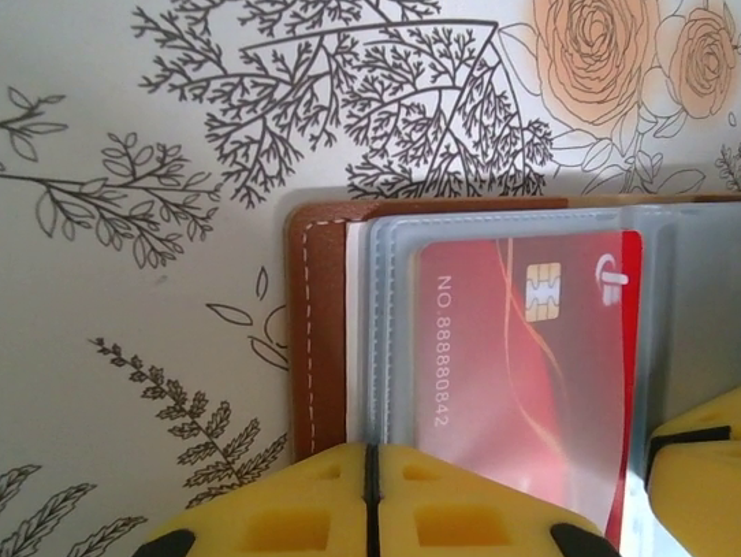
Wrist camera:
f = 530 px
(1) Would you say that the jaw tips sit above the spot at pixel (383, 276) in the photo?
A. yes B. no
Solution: B
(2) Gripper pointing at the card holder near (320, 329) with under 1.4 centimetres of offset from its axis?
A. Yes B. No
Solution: B
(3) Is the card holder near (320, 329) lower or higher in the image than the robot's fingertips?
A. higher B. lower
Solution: A
